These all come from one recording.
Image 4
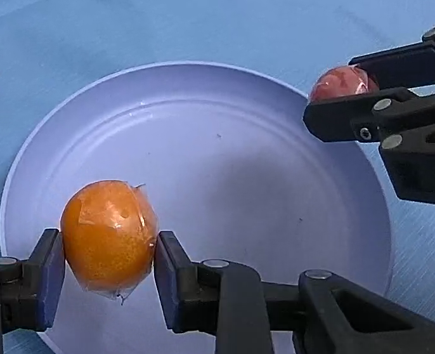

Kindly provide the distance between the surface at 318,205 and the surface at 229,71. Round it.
I get 10 centimetres.
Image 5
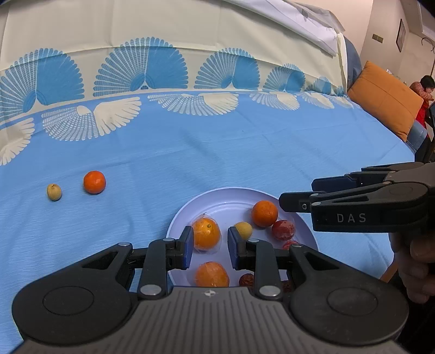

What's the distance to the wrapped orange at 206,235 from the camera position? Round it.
The wrapped orange at 206,235 sits about 22 centimetres away.
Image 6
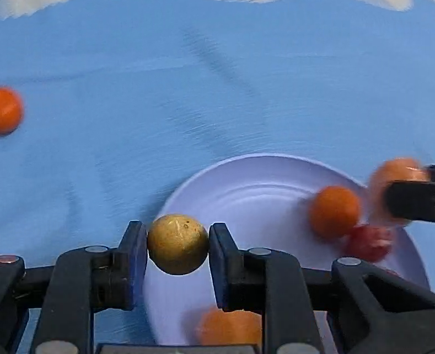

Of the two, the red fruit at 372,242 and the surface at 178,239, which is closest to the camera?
The surface at 178,239 is closer.
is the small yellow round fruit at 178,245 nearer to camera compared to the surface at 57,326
No
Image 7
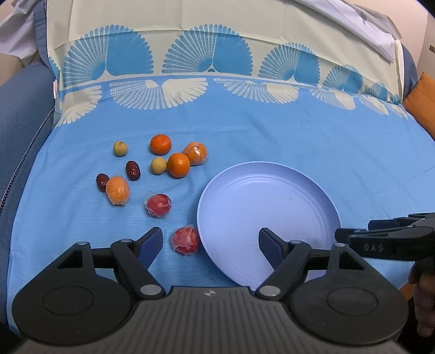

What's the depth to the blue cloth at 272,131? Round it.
41 centimetres from the camera.
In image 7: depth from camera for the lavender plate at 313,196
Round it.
Estimated at 29 centimetres.
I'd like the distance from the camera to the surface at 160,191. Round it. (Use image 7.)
It's 29 centimetres away.
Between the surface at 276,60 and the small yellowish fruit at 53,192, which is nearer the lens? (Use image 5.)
The small yellowish fruit at 53,192 is closer.
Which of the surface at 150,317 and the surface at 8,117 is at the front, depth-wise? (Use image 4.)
The surface at 150,317 is in front.
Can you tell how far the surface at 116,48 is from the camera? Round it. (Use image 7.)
Around 41 centimetres.
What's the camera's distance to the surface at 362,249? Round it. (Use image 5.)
Its depth is about 26 centimetres.
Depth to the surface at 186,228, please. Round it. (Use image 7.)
That's 23 centimetres.
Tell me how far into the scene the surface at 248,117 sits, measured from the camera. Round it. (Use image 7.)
Its depth is about 44 centimetres.
